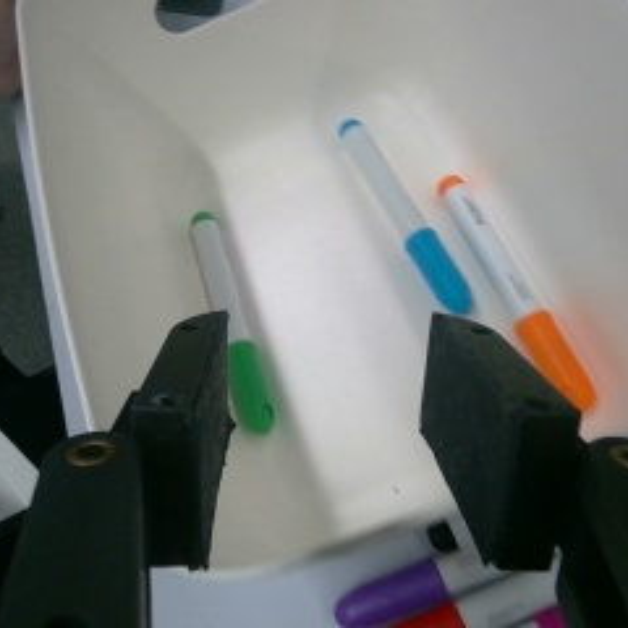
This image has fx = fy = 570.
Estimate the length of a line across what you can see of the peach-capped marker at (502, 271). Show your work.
Actual size ≈ 12.9 cm
Endpoints: (448, 179), (584, 409)
Size in pixels = sqrt((584 - 448)^2 + (409 - 179)^2) = 267 px
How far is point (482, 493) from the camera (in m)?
0.079
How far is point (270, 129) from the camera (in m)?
0.339
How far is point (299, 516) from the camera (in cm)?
25.3
